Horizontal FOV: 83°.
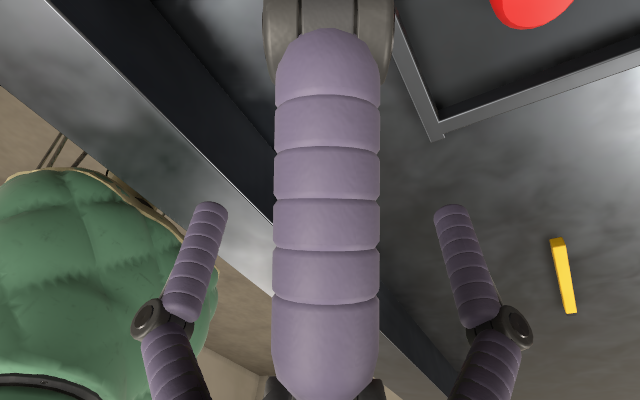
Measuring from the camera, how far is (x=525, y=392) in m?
0.841

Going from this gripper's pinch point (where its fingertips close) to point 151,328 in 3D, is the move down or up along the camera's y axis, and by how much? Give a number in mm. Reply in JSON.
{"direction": "down", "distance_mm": 56}

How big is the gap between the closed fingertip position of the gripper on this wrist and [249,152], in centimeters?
21.4

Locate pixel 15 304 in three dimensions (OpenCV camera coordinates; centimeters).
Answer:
(-29.6, 10.2, 35.0)

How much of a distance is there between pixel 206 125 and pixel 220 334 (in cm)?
319.4

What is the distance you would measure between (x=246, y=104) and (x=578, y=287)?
0.502 m

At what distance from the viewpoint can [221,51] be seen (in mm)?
299

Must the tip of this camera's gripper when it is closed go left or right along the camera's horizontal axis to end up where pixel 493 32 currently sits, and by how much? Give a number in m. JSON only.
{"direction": "right", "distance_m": 0.120}

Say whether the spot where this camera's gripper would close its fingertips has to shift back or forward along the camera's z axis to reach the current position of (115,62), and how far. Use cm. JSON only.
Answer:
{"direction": "forward", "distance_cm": 9.9}

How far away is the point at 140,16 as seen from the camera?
0.261 meters

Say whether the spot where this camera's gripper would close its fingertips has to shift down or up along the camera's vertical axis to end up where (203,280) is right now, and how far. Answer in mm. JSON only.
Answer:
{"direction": "down", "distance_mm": 44}

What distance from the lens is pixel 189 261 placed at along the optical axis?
129 mm

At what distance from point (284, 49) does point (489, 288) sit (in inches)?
4.28

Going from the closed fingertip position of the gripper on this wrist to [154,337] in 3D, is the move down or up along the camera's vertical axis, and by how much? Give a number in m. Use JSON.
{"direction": "down", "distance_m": 0.058}

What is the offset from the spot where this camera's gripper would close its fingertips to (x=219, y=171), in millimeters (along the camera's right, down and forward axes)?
(-85, -8, 158)

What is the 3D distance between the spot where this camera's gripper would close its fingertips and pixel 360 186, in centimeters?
9.1

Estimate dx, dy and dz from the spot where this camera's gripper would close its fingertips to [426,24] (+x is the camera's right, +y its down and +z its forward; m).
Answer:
(0.073, -0.110, 0.126)

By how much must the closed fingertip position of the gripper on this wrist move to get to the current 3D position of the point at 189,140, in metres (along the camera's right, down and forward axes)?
(-0.102, -0.029, 0.138)

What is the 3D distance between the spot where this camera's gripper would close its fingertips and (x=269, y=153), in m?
0.239

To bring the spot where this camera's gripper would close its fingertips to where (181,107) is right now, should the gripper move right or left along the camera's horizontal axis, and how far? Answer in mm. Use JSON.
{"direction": "left", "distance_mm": 108}
